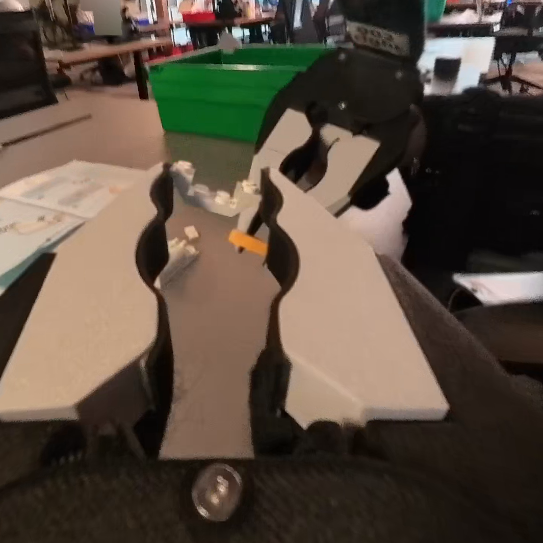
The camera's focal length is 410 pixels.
### What is the depth value of the spot at pixel x=513, y=129? Tell me briefly.
About 302 mm from the camera.

### How far does the camera sit from the spot at pixel x=142, y=73? Tell me briefly.
3384 mm, roughly.

### Work out how far the spot at pixel x=191, y=18 is from the camera's viewpoint. Tell me briefly.
Looks like 4152 mm.

### Could you estimate how much farther the spot at pixel x=307, y=159 is from the camera than the spot at pixel x=295, y=415? Tell me briefly.
199 mm more distance.

### Which one is more distant from the lens: the spot at pixel x=9, y=25 or the spot at pixel x=372, y=205? Tell me briefly.
The spot at pixel x=9, y=25 is more distant.

